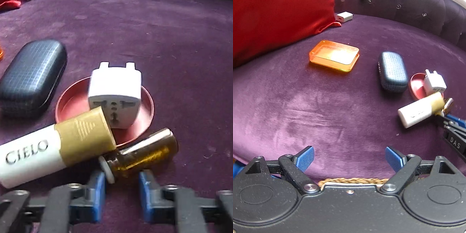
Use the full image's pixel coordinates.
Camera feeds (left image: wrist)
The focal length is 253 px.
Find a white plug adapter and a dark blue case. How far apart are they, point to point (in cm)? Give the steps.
White plug adapter: pixel (115, 94), depth ≈ 16.5 cm
Dark blue case: pixel (31, 77), depth ≈ 19.3 cm
Gap across the image ≈ 7.1 cm
Depth gap = 19.3 - 16.5 = 2.8 cm
Distance = sqrt(gap across the image^2 + depth gap^2) = sqrt(7.1^2 + 2.8^2) = 7.6 cm
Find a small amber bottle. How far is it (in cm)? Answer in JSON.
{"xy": [144, 153], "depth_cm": 15.8}
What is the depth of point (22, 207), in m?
0.08
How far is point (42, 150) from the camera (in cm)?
15.1
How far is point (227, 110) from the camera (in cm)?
20.8
